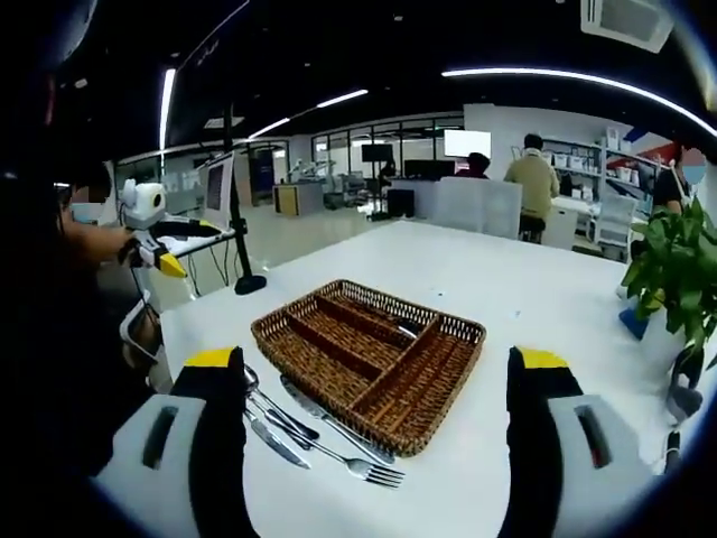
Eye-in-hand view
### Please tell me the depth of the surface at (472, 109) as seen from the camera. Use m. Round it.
4.15 meters

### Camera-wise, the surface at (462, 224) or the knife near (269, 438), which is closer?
The knife near (269, 438)

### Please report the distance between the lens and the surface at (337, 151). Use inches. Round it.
222 inches

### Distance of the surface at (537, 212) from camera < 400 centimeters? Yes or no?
Yes

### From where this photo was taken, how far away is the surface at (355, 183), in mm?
5425 millimeters

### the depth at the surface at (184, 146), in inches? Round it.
173 inches

